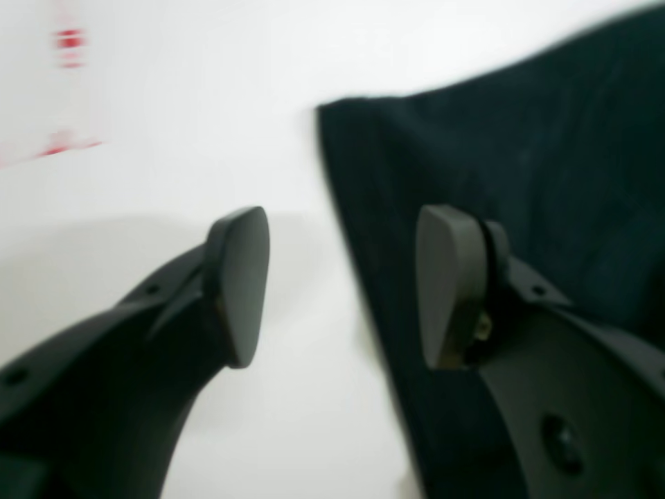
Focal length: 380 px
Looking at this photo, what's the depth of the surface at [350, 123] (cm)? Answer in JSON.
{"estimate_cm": 14.4}
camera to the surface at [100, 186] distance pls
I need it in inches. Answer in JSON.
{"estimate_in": 6.2}
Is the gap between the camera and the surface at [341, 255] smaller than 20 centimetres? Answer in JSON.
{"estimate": true}
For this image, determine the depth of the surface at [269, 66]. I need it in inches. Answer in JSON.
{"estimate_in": 5.7}
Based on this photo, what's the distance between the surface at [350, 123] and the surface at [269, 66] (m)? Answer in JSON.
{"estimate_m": 0.037}
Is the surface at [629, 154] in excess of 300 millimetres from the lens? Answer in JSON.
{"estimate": false}
